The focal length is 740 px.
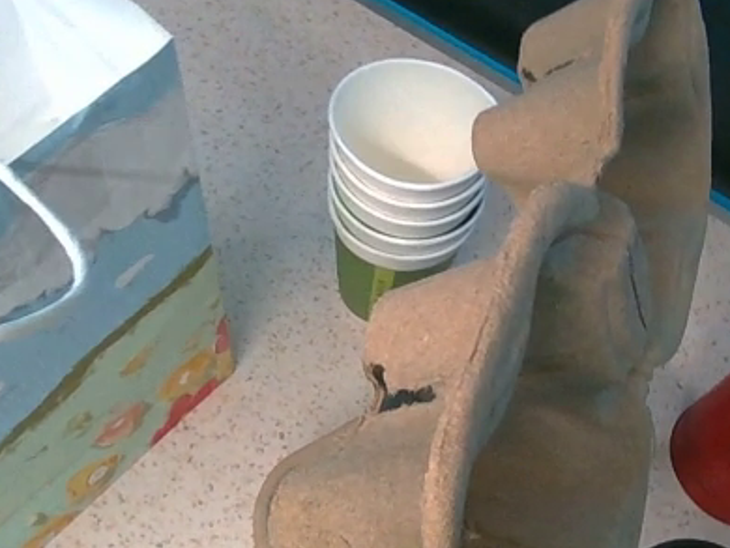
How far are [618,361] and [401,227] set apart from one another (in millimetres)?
249

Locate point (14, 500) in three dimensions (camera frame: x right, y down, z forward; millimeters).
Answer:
(-166, 108, 355)

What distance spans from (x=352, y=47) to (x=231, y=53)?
103 mm

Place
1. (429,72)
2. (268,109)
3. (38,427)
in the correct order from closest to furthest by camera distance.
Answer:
(38,427), (429,72), (268,109)

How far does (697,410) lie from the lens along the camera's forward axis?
0.45 meters

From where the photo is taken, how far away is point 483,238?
54.8 centimetres

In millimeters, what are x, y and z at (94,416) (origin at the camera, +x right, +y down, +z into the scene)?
(-131, 70, 365)

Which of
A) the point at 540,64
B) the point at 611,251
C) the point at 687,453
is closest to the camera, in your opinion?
the point at 611,251

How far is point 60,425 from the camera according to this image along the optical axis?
0.35 m

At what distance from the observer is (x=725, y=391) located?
1.373ft

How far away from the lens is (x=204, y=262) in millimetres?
358

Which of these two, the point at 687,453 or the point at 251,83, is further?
the point at 251,83

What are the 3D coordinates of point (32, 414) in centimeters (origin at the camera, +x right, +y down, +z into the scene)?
(-14.0, 6.0, 31.9)

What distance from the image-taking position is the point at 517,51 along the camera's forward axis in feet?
2.15

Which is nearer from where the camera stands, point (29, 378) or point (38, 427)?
point (29, 378)

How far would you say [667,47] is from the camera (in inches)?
6.58

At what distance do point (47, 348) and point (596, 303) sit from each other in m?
0.23

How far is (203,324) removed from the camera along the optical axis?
0.40 metres

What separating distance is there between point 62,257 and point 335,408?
24.2cm

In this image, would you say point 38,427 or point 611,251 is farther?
point 38,427

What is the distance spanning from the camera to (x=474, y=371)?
0.321ft

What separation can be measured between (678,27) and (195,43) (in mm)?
536
